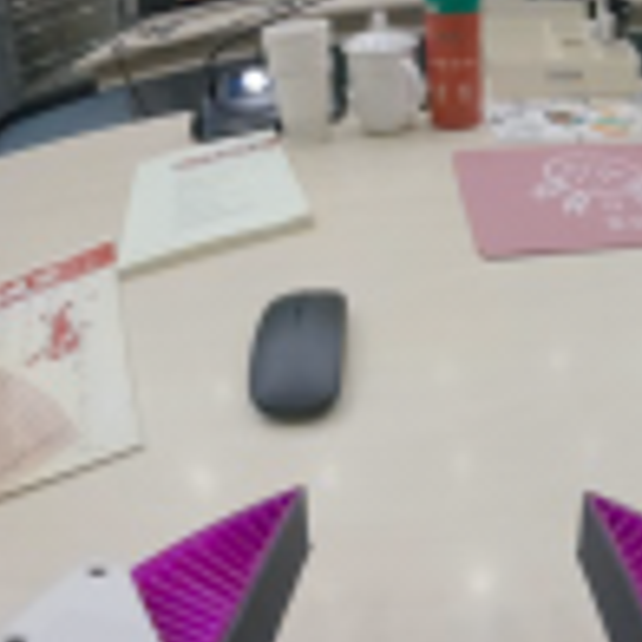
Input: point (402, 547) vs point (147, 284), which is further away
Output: The more distant is point (147, 284).
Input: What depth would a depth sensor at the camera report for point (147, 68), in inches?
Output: Looks like 69.2 in.
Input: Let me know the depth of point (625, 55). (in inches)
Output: It's about 25.9 in away.
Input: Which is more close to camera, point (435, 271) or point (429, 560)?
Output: The nearer one is point (429, 560).
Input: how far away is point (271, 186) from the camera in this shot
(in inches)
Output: I'd say 21.9 in.
